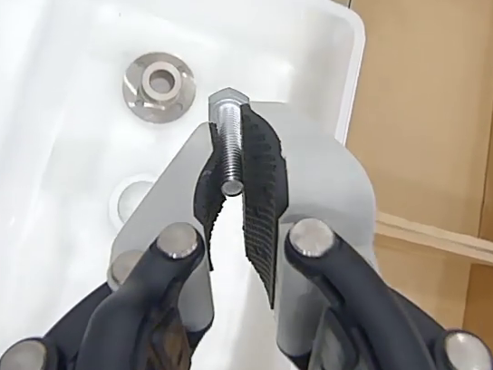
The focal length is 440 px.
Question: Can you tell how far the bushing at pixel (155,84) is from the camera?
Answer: Approximately 33.8 cm.

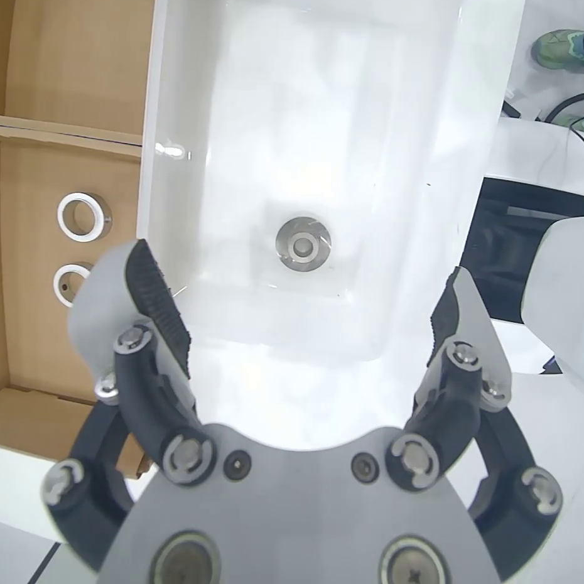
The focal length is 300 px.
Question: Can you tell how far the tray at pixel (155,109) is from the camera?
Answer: Approximately 20.1 cm.

